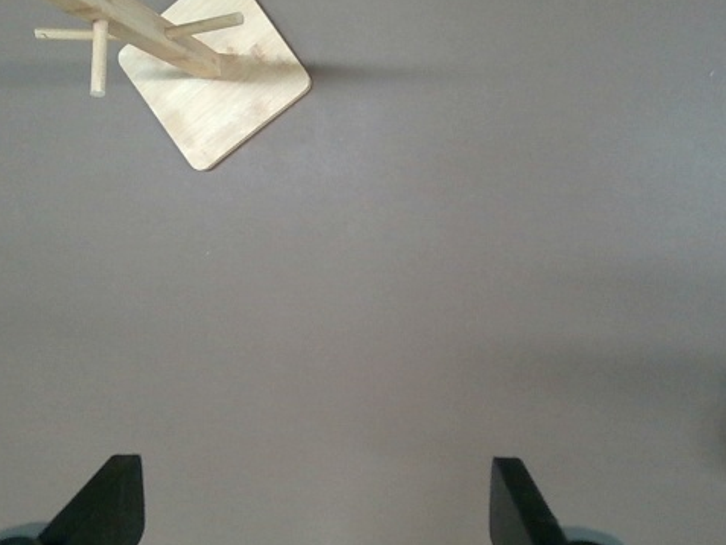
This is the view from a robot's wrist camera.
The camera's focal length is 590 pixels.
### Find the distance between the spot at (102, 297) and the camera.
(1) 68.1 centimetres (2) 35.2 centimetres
(1) 68.1 centimetres

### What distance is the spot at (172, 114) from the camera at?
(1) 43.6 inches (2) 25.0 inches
(2) 25.0 inches

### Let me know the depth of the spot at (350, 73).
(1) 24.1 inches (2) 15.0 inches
(1) 24.1 inches

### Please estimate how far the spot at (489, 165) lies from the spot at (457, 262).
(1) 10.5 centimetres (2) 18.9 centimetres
(1) 10.5 centimetres

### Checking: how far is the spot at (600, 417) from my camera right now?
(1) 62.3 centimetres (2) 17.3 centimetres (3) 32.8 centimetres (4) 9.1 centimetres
(1) 62.3 centimetres

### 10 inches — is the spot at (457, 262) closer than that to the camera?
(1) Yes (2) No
(2) No

